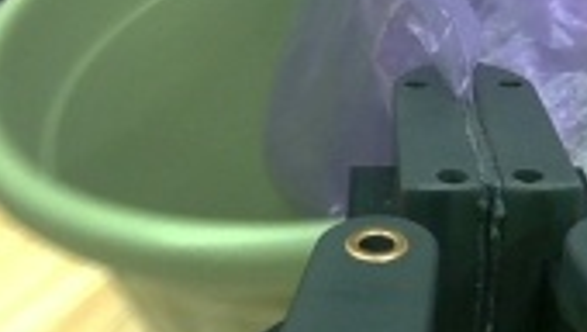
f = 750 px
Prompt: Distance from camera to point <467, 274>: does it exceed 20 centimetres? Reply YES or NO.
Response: NO

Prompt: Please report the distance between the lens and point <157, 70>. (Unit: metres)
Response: 0.285 metres

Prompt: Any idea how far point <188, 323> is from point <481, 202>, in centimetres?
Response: 9.4 centimetres

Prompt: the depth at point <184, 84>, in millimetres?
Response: 295 millimetres

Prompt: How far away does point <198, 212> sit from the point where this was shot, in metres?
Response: 0.296 metres

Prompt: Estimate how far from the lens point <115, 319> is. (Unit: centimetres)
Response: 40.0 centimetres

